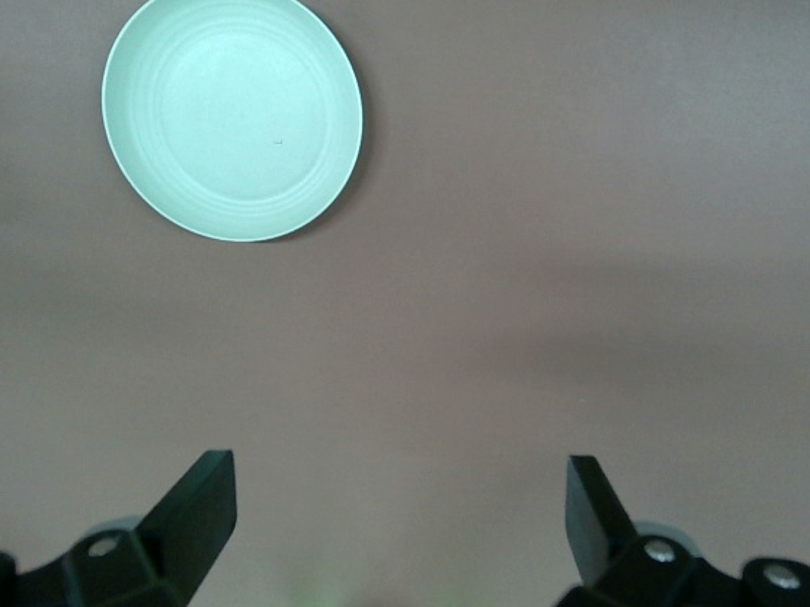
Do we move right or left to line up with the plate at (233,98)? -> Left
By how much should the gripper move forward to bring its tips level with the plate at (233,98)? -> 37.0 centimeters
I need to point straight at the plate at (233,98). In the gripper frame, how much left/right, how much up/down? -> Left by 17.7 centimeters, up by 16.5 centimeters
